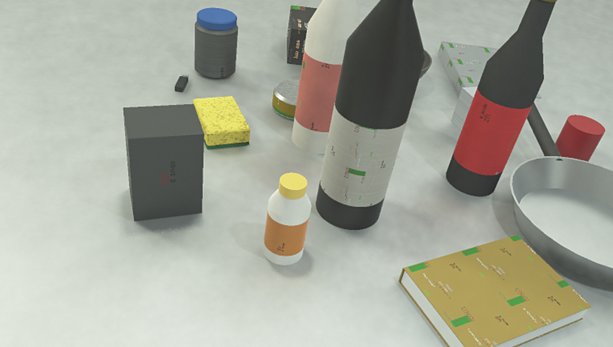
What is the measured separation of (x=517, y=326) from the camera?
0.570 metres

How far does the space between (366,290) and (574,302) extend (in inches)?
9.34

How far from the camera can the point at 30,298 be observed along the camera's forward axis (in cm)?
54.5

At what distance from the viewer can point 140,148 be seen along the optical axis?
0.590 meters

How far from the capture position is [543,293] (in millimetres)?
615

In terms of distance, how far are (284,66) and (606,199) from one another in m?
0.603

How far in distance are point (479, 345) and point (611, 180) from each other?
424mm

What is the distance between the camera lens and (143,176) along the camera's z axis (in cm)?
61.4

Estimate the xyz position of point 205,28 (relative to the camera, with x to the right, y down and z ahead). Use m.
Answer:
(-0.171, -0.245, 0.907)

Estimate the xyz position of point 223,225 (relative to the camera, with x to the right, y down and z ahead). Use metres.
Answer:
(-0.103, 0.065, 0.666)

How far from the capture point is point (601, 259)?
0.707 meters

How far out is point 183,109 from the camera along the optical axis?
25.19 inches

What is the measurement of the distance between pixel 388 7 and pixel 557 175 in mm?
446

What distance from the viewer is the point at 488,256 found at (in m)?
0.653

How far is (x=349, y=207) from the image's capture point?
2.194 feet

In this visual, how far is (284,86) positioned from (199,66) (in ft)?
0.545

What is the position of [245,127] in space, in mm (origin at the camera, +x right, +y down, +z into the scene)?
(-90, -68, 794)

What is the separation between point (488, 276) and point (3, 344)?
0.511 m
